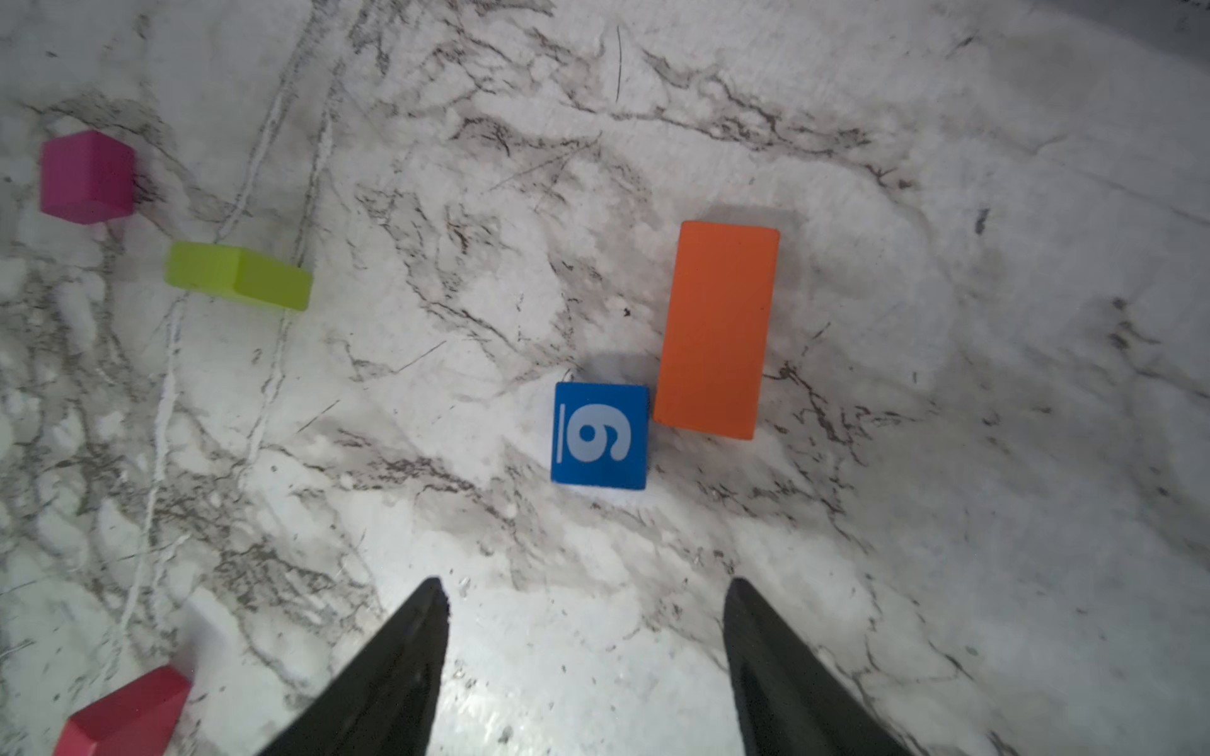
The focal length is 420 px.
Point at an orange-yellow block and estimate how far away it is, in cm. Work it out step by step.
Pixel: (708, 392)
Endpoints: (702, 431), (733, 225)
Size in the image = sqrt((733 - 702)**2 + (431 - 225)**2) = 208 px
True size ~ 5.9 cm
Depth = focal length * true size / size in the image = 420 * 5.9 / 208 = 11.9 cm
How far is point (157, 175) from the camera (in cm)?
19.2
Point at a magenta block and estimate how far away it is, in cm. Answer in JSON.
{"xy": [86, 161], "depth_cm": 17.9}
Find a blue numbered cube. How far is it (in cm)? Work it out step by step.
Pixel: (599, 452)
Endpoints: (554, 433), (647, 438)
Size in the image = sqrt((647 - 554)**2 + (438 - 433)**2) = 93 px
True size ~ 2.9 cm
Depth = focal length * true size / size in the image = 420 * 2.9 / 93 = 13.1 cm
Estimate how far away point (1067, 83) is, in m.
0.128
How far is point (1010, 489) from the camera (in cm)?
12.2
